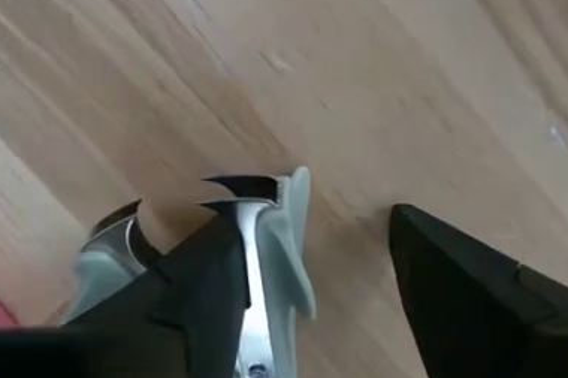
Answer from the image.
Lining my fingers up with the small silvery stapler remover located at x=284, y=242 takes a sideways move of 1.0 cm left.
